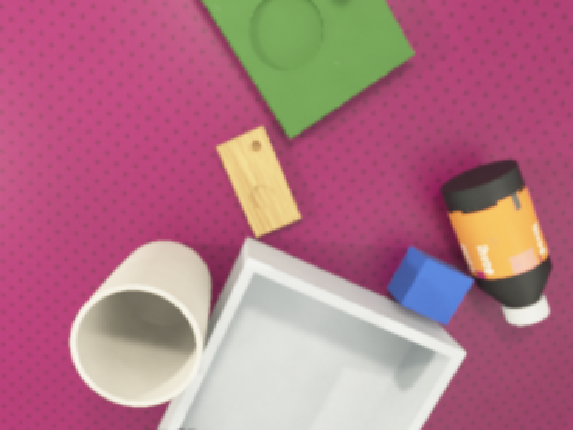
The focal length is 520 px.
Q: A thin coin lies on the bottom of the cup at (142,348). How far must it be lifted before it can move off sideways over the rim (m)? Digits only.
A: 0.116
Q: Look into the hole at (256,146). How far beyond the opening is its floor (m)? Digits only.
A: 0.005
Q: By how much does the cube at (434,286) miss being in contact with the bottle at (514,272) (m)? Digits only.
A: 0.005
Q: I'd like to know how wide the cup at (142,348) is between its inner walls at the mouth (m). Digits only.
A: 0.072
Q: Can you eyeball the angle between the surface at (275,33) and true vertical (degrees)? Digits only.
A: 90
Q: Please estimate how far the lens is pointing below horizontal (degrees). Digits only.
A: 79
